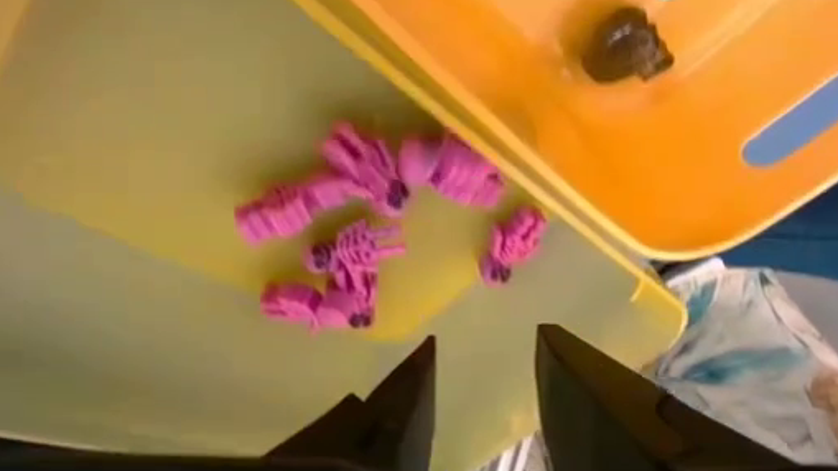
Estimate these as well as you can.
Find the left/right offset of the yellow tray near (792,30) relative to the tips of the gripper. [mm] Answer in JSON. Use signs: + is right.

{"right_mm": 95}

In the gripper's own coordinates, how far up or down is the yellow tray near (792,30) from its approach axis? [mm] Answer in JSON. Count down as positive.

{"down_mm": -65}

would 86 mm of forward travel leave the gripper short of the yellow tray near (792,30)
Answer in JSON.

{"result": false}

